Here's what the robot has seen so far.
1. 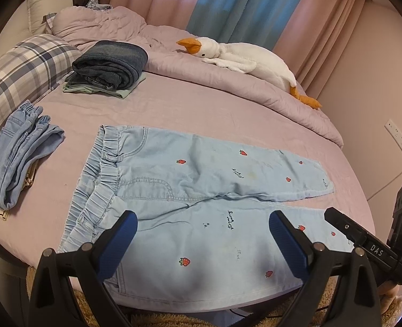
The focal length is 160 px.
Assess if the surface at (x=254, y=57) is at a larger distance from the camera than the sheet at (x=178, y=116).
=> yes
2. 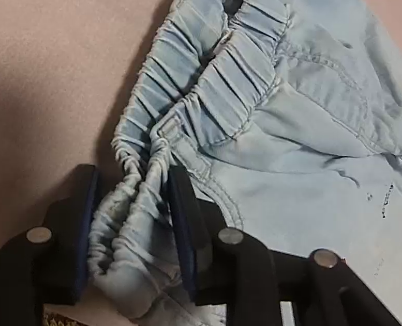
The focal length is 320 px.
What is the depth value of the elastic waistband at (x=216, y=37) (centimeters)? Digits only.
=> 12.9
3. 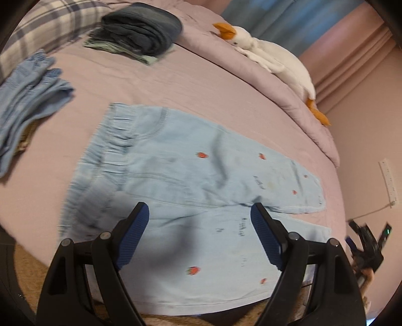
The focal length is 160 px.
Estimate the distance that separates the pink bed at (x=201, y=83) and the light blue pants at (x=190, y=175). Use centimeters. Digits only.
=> 27.7
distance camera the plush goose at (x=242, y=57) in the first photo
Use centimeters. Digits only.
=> 67.3
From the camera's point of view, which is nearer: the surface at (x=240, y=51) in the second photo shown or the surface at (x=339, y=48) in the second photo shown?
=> surface at (x=240, y=51) in the second photo shown
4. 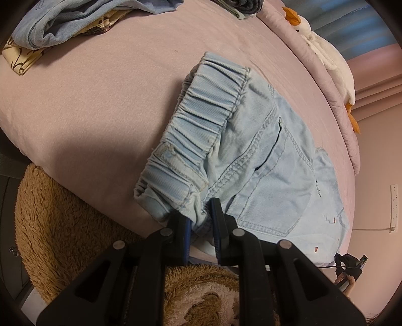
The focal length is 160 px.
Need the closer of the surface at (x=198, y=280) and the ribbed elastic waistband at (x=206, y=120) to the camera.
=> ribbed elastic waistband at (x=206, y=120)
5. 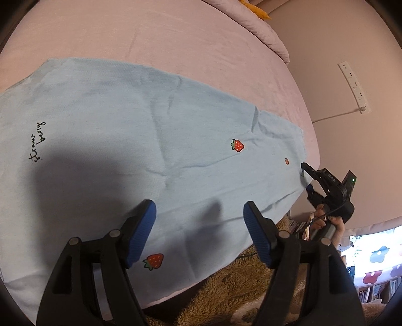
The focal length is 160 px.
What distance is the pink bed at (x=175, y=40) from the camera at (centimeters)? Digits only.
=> 15.7
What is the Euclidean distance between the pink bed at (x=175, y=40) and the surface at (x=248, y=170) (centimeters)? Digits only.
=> 19.9
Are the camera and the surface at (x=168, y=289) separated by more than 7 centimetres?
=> yes
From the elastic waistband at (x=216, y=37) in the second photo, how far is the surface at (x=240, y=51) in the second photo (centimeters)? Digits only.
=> 1.2
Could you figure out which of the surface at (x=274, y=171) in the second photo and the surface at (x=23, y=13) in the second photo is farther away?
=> surface at (x=274, y=171) in the second photo
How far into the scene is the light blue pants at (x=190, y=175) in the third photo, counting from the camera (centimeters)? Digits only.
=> 19.4
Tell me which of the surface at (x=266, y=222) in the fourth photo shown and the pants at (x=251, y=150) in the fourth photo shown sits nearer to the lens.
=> pants at (x=251, y=150) in the fourth photo shown
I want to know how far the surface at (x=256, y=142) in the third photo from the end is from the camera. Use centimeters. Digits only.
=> 34.6
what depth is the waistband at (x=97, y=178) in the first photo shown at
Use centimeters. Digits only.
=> 20.4
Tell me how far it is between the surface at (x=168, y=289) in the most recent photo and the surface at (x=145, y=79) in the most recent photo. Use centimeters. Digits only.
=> 17.7
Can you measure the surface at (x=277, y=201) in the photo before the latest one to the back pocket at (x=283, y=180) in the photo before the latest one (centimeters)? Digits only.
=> 2.3
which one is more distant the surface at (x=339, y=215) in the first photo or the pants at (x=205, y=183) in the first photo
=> pants at (x=205, y=183) in the first photo
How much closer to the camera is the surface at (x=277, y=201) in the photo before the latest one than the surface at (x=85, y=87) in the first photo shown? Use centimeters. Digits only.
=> 19.9
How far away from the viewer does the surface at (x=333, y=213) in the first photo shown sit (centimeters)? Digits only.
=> 12.9
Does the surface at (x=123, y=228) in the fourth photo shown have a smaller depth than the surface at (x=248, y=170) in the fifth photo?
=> yes
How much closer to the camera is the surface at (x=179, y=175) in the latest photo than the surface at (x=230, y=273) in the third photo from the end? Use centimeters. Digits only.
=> 5.7
